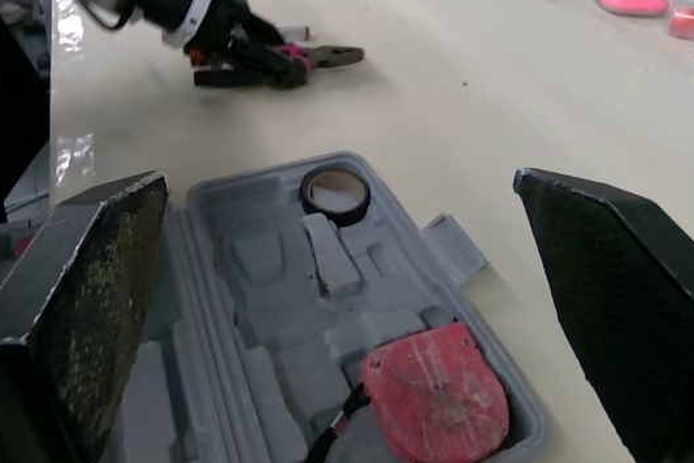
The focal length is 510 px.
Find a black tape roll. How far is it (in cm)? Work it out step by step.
Pixel: (335, 178)
Endpoints: (302, 180), (368, 208)
Apparent span = √((368 - 302)² + (208 - 180)²) = 72 px
True span ≈ 4.6 cm
Depth = focal length × true span / apparent span = 510 × 4.6 / 72 = 32.6 cm
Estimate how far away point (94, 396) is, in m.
0.07
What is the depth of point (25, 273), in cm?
6.1
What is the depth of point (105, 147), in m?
0.36
